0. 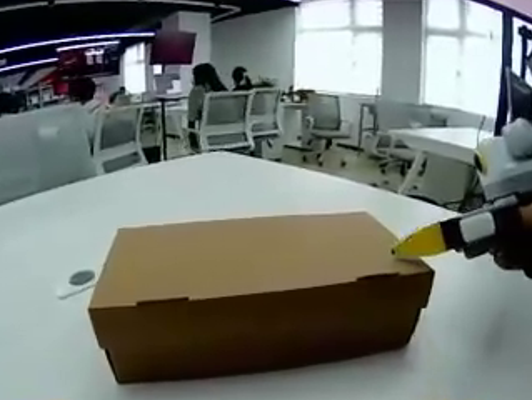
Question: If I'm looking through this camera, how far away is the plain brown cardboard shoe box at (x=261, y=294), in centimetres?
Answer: Somewhere near 26.2 cm.

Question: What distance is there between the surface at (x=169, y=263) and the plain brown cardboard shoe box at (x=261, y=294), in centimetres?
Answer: It comes to 9.1 cm.

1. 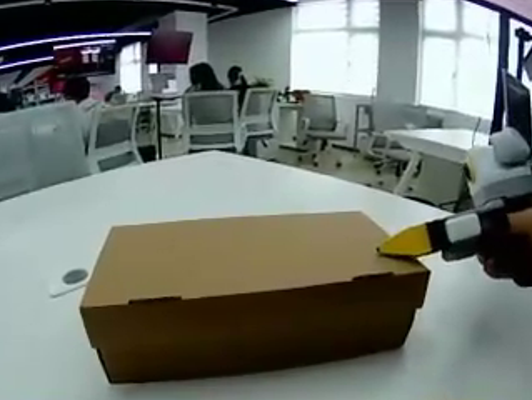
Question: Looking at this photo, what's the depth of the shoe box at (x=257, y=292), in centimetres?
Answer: It's 25.8 cm away.

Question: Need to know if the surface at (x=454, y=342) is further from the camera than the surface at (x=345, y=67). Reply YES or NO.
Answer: NO

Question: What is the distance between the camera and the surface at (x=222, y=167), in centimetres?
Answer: It's about 98.9 cm away.

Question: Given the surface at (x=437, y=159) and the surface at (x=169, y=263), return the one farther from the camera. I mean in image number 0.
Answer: The surface at (x=437, y=159) is more distant.

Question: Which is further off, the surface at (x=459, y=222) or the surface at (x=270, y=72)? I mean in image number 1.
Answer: It would be the surface at (x=270, y=72).

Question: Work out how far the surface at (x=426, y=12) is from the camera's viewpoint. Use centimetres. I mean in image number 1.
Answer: The surface at (x=426, y=12) sits about 432.2 cm away.

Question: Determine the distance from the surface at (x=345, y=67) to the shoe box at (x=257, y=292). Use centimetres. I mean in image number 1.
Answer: That's roughly 574.9 cm.

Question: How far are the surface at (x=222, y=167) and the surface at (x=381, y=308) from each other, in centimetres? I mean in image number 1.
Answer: Just about 75.6 cm.

